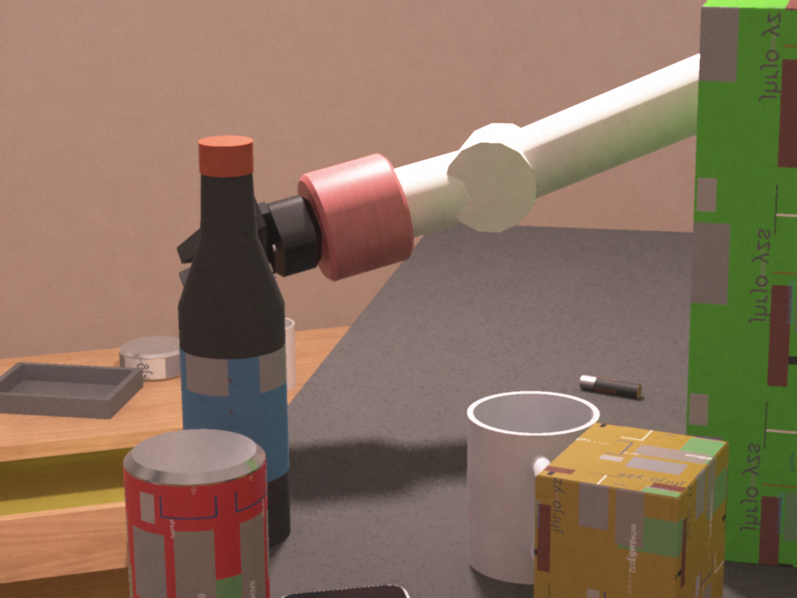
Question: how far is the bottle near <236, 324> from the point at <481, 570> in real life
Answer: Around 0.6 feet.

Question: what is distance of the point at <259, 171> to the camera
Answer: Looks like 12.8 feet.

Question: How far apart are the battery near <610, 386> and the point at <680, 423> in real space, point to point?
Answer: The distance is about 0.2 feet.

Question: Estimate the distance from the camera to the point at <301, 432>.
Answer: Roughly 4.1 feet.

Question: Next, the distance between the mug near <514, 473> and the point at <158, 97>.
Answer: approx 9.5 feet

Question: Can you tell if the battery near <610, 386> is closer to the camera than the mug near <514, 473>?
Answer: Nope

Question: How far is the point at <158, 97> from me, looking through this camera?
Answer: It's 12.4 feet away.

